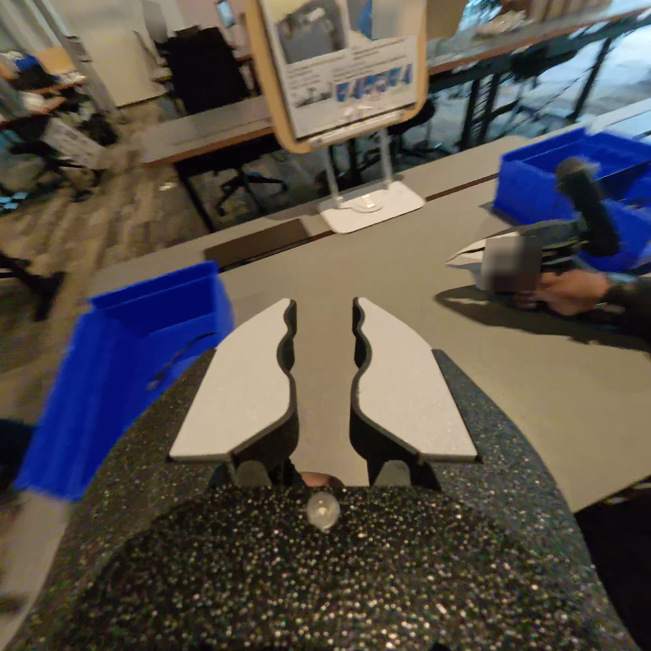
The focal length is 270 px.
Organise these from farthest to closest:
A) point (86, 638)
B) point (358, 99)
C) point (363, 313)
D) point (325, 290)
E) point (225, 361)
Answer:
point (358, 99)
point (325, 290)
point (363, 313)
point (225, 361)
point (86, 638)

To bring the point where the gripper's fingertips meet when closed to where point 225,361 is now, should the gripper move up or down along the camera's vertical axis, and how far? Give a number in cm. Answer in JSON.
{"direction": "down", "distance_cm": 2.1}

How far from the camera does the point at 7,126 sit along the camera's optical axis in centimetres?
272.5

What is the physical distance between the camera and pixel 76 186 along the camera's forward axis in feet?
11.28

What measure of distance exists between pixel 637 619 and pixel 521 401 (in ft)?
0.63

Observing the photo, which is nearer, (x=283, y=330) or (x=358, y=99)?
(x=283, y=330)

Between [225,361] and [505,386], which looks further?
[505,386]

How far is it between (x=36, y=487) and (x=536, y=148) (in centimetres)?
92.3

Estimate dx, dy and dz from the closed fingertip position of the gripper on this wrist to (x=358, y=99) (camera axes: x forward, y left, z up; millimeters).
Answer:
(415, -68, 452)

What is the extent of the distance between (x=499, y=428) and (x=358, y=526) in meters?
0.04

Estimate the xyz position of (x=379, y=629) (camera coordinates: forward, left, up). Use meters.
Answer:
(0.038, -0.008, -0.042)

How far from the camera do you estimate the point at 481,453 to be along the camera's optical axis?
0.06m

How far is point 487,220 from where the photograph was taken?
576mm

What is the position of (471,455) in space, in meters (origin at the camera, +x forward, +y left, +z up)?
(0.064, -0.034, -0.030)

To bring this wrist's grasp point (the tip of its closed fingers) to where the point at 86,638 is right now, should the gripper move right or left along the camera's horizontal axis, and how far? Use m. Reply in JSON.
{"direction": "left", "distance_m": 0.032}

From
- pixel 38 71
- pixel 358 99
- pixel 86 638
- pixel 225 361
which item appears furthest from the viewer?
pixel 38 71

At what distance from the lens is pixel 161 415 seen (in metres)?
0.07

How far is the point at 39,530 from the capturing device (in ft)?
1.11

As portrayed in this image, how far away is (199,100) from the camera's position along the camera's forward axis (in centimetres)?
239.7

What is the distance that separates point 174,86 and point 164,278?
2.95 m

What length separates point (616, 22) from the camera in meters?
1.87

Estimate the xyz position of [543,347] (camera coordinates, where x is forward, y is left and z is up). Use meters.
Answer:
(0.382, -0.304, -0.031)

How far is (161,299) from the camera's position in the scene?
0.48 meters

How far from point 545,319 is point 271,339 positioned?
46.6 cm

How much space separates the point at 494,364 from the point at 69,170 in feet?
18.76

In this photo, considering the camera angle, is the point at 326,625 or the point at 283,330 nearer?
the point at 326,625

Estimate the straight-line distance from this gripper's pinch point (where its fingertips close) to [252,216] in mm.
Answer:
2484
